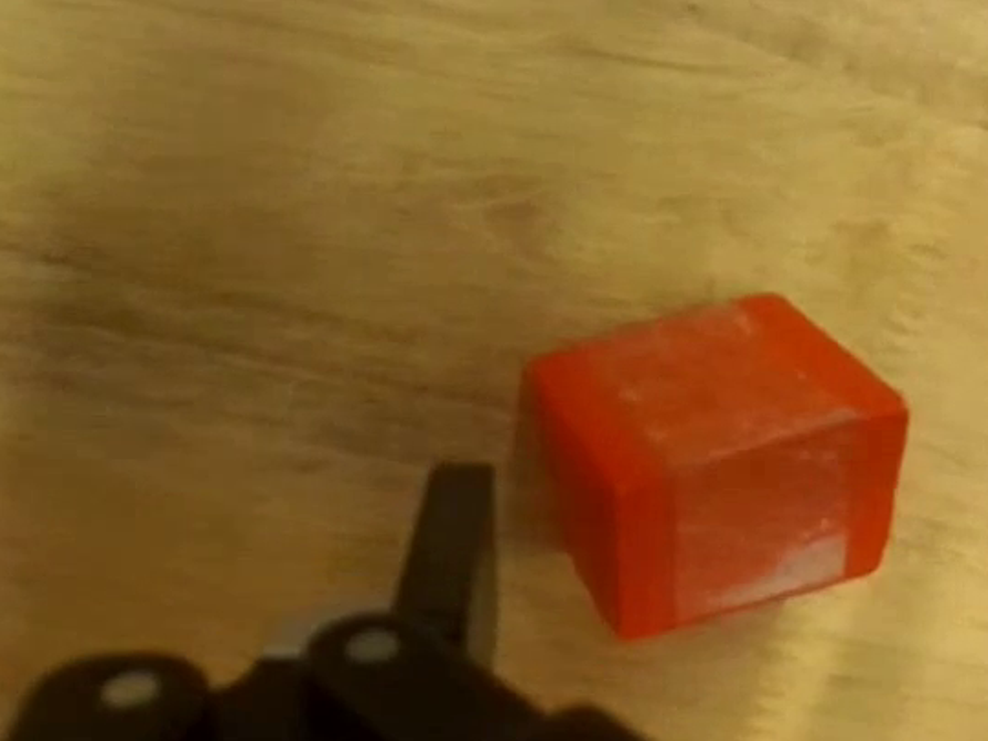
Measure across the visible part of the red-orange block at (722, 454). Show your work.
True size ≈ 4.3 cm
Edge pixels: (683, 312), (763, 603)
Size in the image = sqrt((763 - 683)^2 + (603 - 312)^2) = 302 px
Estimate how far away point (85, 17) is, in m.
0.171
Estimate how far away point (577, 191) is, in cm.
19.2
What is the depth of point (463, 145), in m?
0.187
